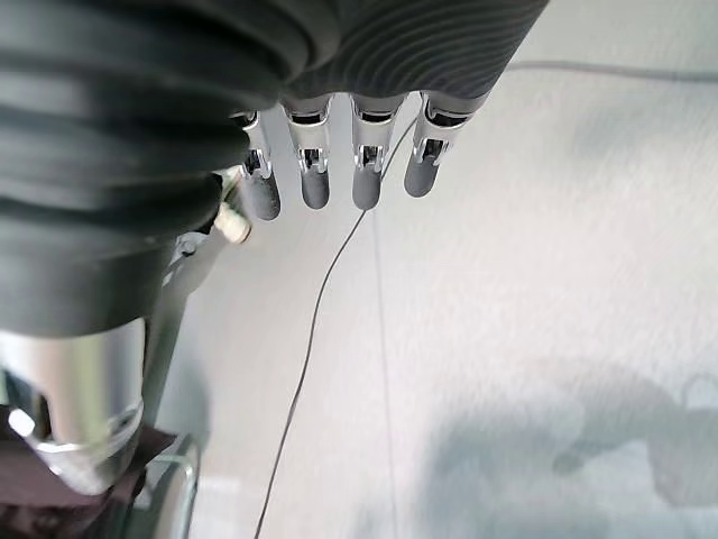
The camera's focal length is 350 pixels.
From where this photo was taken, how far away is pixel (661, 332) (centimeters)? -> 36.7
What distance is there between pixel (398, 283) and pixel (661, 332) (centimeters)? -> 34.2
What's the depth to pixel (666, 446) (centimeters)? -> 33.2
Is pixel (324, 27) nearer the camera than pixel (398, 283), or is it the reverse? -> pixel (324, 27)
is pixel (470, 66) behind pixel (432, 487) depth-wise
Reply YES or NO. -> NO
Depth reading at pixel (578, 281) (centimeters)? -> 43.5
